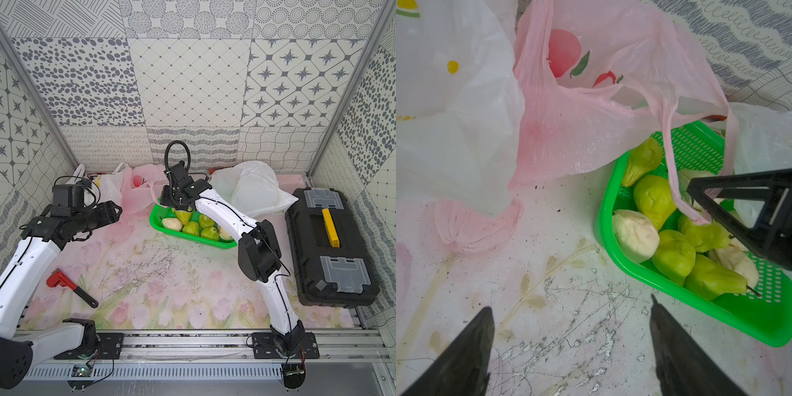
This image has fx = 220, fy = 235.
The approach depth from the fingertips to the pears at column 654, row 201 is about 24.0 cm.
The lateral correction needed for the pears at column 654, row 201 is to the right.
